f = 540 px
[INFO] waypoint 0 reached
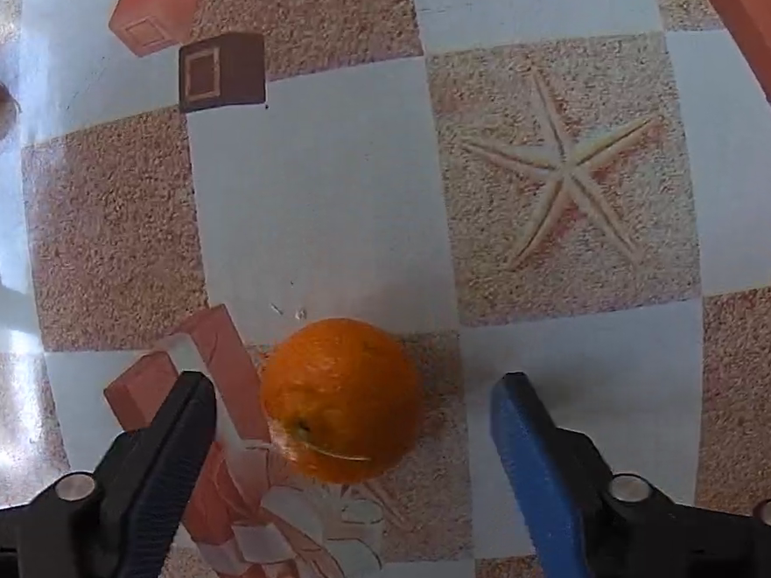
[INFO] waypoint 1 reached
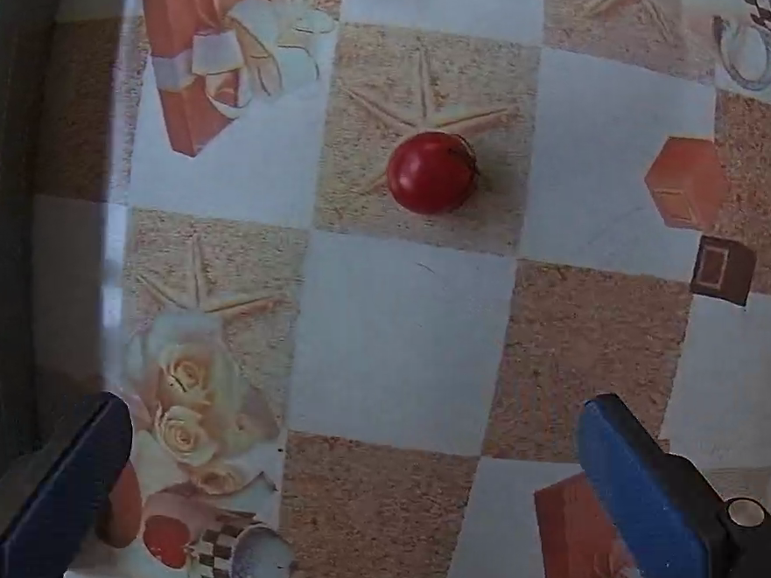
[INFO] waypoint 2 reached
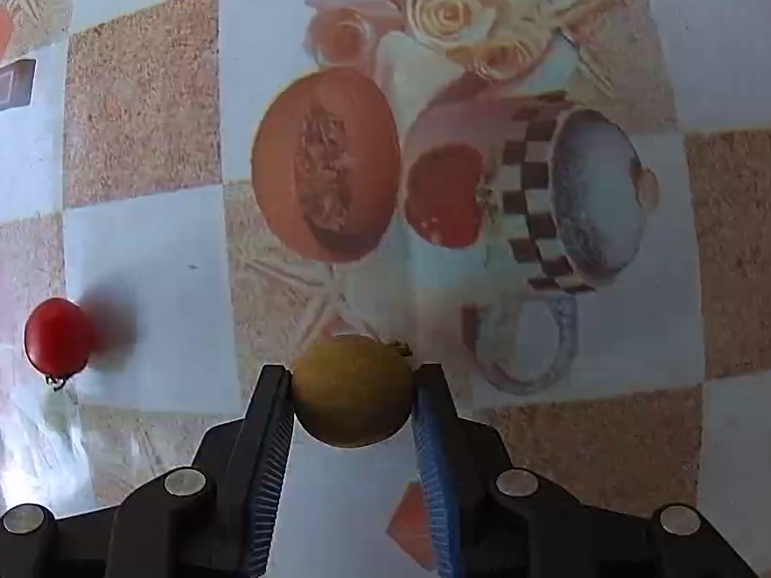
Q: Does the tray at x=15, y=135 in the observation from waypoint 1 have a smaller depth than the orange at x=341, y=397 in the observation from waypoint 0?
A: Nope.
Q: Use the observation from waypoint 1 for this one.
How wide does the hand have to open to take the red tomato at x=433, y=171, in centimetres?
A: 2.5 centimetres.
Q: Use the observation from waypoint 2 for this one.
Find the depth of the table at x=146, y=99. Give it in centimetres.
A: 15.6 centimetres.
